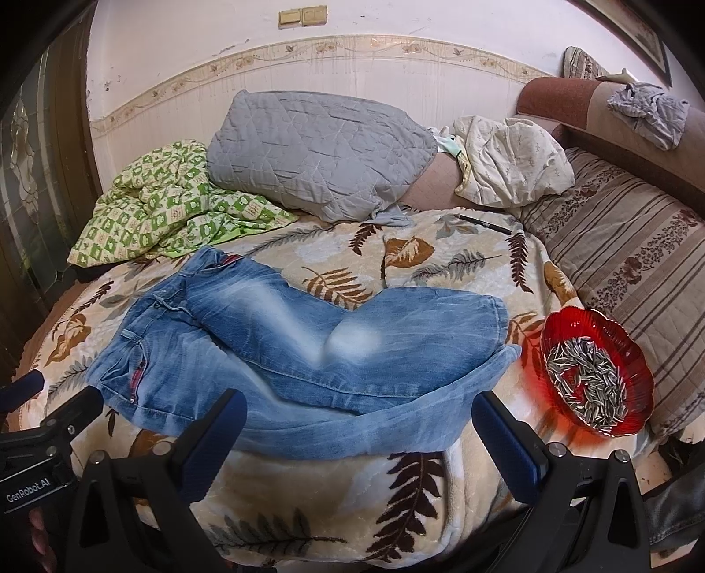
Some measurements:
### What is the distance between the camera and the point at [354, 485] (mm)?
205 millimeters

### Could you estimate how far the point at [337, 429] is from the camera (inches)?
6.8 inches

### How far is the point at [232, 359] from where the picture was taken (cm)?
27.1 centimeters

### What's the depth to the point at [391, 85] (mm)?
705 millimeters

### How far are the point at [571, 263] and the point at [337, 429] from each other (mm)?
554 millimeters

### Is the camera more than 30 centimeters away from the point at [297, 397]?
nope

